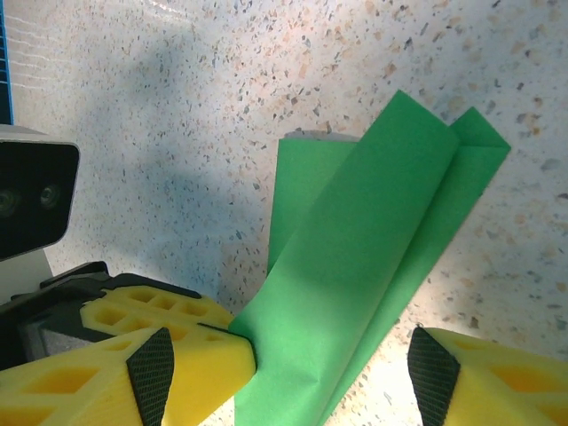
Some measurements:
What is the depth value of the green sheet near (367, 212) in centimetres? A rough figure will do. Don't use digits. ten centimetres
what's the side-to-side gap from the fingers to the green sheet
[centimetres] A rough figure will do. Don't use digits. right two centimetres
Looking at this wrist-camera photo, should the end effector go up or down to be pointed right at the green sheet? up
